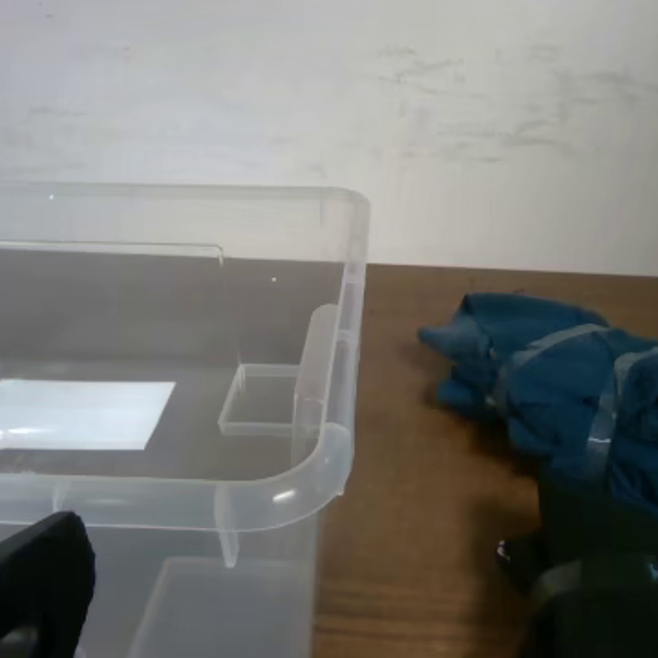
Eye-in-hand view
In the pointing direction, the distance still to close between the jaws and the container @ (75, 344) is 31.8 centimeters.
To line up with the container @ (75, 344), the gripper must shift left.
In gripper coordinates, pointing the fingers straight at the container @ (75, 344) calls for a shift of 22.2 centimeters left and 12.2 centimeters down.
